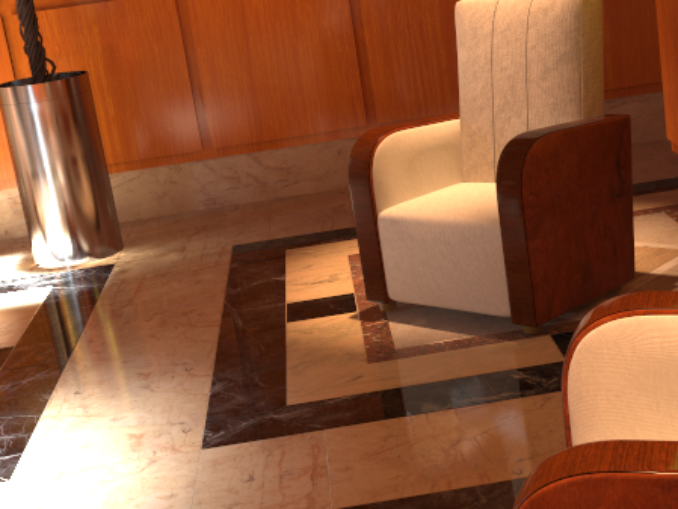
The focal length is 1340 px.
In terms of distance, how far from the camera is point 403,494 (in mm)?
3068

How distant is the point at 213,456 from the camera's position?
347 centimetres

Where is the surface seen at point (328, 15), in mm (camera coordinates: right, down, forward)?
(-47, -1125, 6370)

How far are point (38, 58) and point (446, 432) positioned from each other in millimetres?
3133

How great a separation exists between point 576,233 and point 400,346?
64cm

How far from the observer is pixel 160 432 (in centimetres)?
371

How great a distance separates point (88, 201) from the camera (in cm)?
582

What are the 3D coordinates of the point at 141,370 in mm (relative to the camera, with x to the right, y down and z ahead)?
(-624, 369, 4271)

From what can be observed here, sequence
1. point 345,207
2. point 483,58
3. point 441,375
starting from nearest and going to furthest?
point 441,375 → point 483,58 → point 345,207

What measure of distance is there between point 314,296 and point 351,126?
1876 millimetres

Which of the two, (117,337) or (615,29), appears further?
(615,29)

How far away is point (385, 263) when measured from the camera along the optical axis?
4372 millimetres

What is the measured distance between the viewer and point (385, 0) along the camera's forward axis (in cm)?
636

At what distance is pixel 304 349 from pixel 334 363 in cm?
20

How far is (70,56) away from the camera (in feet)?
20.9

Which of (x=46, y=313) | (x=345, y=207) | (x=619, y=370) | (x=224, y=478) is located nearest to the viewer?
(x=619, y=370)

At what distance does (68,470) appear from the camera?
3.54m

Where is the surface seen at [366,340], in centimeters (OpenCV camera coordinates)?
(9, 27, 422)

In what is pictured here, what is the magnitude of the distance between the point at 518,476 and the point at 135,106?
3844 millimetres

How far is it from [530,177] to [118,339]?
1.61 metres

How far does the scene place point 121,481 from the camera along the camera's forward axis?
11.2ft

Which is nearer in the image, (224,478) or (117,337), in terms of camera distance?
(224,478)

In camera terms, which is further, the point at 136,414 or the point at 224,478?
the point at 136,414
